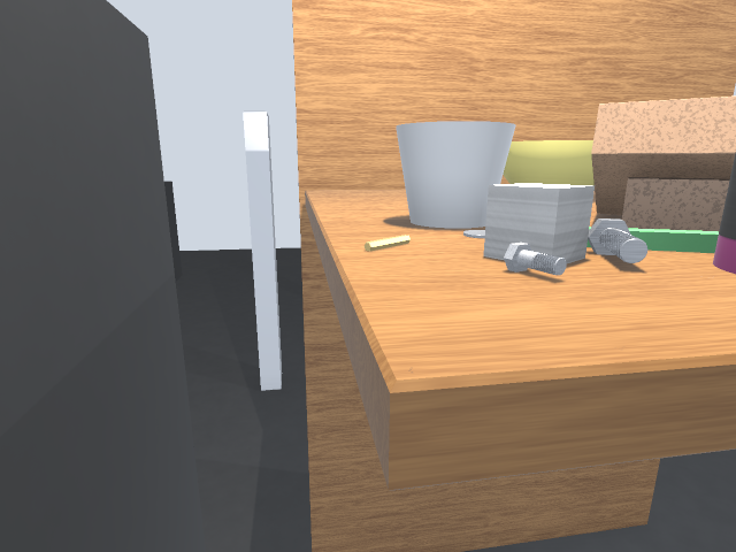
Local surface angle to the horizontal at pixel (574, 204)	90°
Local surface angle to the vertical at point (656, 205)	0°
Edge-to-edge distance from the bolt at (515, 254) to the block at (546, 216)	0.007 meters
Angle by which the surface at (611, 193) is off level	20°
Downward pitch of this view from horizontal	15°
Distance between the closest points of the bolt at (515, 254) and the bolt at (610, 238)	0.036 meters
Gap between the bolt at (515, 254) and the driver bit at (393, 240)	0.073 meters
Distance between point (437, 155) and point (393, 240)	0.092 meters
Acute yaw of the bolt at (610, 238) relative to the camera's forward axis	14°
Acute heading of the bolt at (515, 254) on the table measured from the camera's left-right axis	59°
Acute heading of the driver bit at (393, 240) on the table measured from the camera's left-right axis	47°
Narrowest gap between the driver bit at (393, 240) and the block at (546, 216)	0.051 meters
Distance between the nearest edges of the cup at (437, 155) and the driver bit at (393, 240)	0.070 meters
